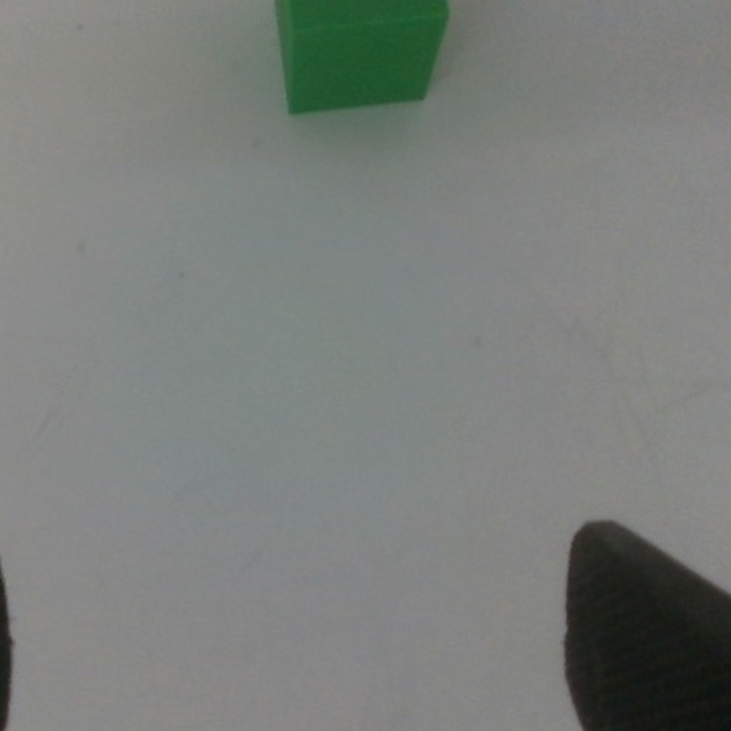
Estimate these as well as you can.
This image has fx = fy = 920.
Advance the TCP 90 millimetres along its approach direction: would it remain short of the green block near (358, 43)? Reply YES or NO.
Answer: YES
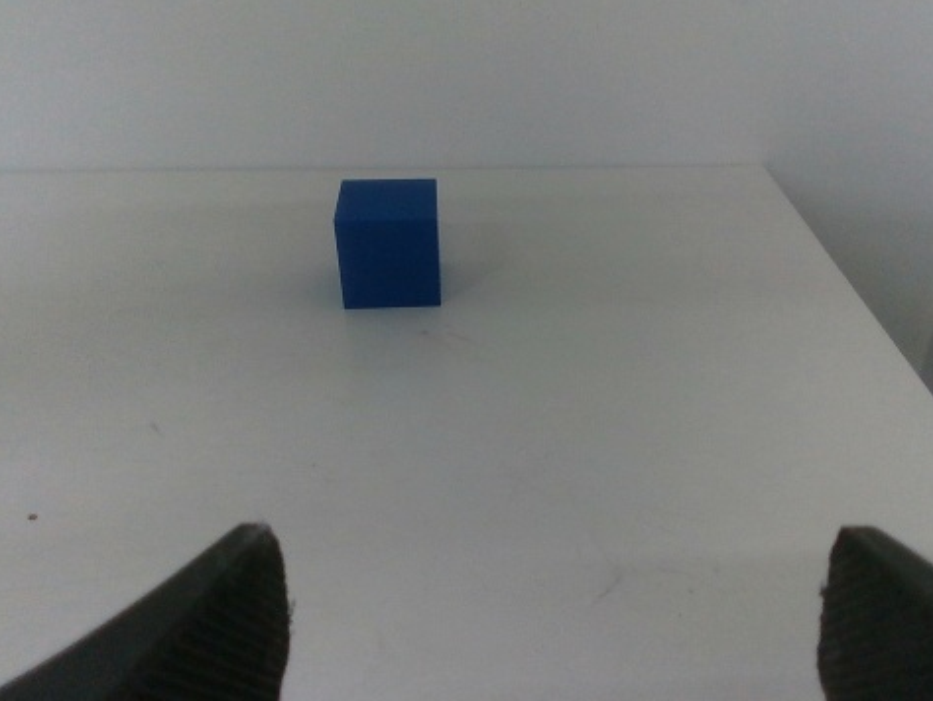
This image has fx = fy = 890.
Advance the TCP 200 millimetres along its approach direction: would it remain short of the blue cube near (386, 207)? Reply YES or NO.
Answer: YES
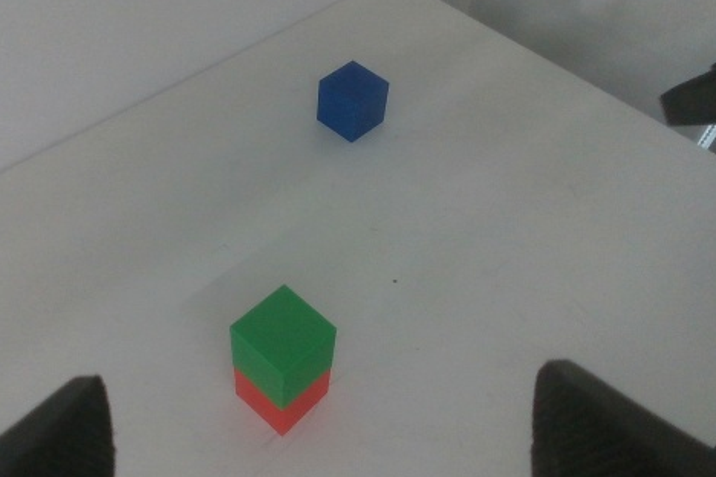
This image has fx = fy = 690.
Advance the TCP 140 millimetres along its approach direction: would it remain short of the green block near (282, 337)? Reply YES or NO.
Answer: YES
